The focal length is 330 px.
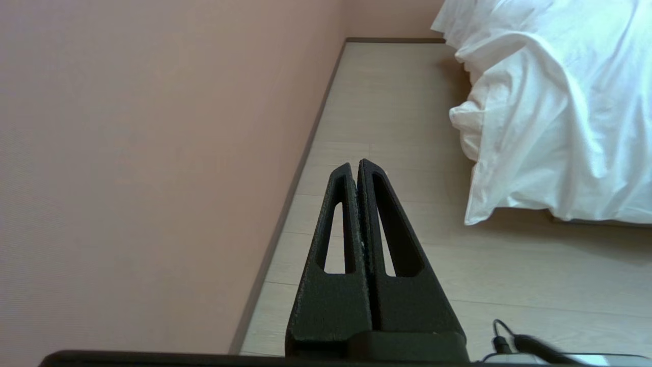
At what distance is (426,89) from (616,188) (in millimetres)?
1370

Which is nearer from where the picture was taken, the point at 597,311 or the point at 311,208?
the point at 597,311

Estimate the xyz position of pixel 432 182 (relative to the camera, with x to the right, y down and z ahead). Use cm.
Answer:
(39.7, -1.9, 125.1)

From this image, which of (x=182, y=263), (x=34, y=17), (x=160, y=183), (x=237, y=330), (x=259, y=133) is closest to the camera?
(x=34, y=17)

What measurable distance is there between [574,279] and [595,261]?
10.8 centimetres

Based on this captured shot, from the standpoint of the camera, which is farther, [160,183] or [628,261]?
[628,261]

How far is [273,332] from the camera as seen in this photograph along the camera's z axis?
0.804 m

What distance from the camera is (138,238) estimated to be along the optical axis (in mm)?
396

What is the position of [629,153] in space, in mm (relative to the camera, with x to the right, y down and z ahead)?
(683, -77, 743)

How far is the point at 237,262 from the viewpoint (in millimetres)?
726

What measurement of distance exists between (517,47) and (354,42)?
2309 mm

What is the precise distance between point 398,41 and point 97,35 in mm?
2957

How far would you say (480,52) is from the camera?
0.956 metres

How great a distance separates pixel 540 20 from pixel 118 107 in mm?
988

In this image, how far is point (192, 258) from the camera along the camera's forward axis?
531 millimetres

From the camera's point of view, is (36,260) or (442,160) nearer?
(36,260)

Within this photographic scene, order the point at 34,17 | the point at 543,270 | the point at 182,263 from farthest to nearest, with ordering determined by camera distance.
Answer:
1. the point at 543,270
2. the point at 182,263
3. the point at 34,17

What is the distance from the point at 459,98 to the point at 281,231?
1.361 meters

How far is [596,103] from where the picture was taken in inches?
29.45

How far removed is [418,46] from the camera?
276.9 centimetres

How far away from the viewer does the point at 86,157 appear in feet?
1.039

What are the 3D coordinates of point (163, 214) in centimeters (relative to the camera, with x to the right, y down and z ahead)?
(-22.0, 3.6, 44.6)

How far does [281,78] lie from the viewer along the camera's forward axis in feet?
3.290
